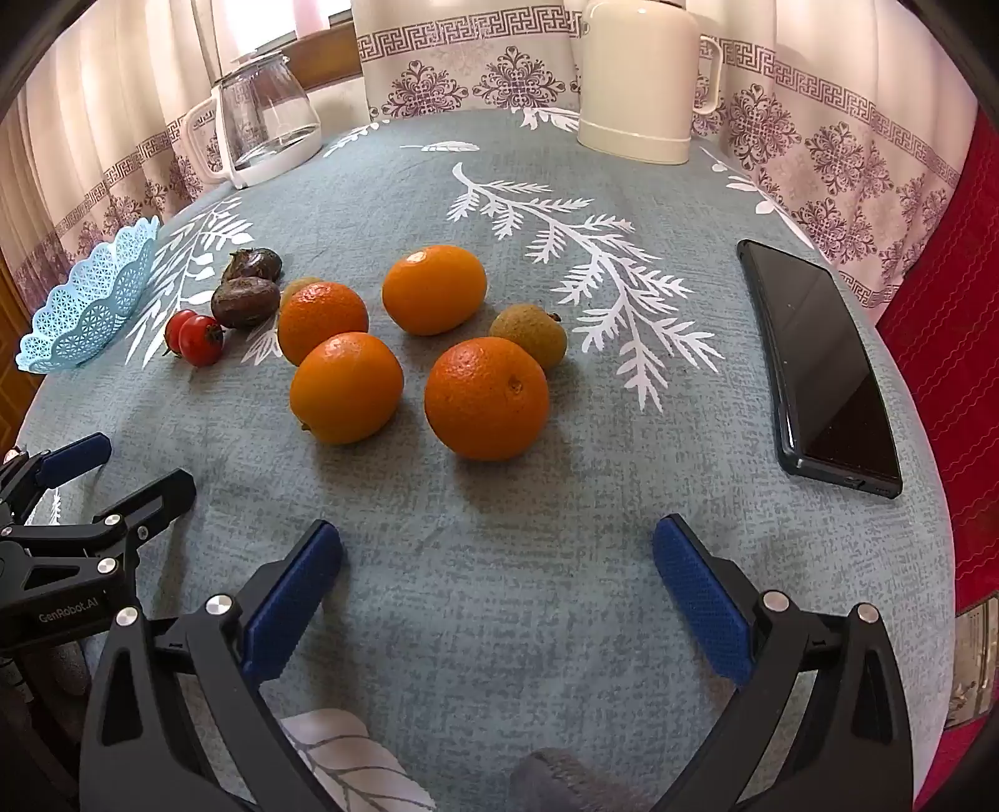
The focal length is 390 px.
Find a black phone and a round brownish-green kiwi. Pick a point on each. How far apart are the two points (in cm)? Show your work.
Black phone: at (803, 311), depth ≈ 15.3 cm
Round brownish-green kiwi: at (536, 331), depth ≈ 13.1 cm
Difference in the image plane ≈ 15.4 cm
Depth difference = 15.3 - 13.1 = 2.2 cm
Straight-line distance = sqrt(difference in the image plane^2 + depth difference^2) = sqrt(15.4^2 + 2.2^2) = 15.6 cm
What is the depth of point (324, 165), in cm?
35.3
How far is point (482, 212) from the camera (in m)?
0.23
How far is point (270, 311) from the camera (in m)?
0.18
